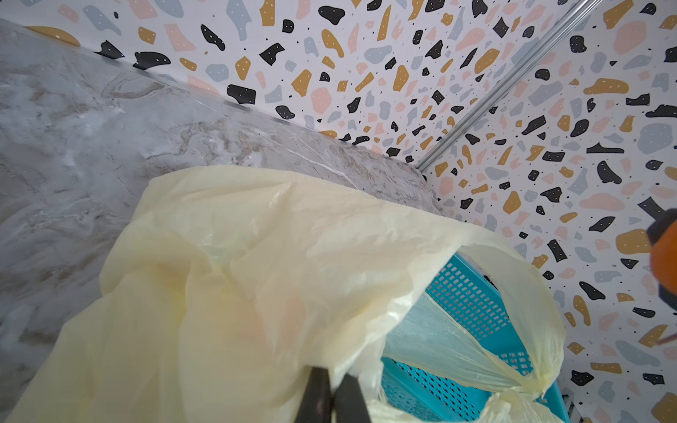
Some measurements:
> What depth would a depth sensor at the camera report for pixel (311, 389)? (in centimetres) A rough figure will do. Digits only.
7
> Can you tell how far pixel (99, 217) is from the camera? (in centimetres) A rough figure will do. Digits only.
25
> Between pixel (529, 209) and pixel (619, 206), which is at greater depth?
pixel (529, 209)
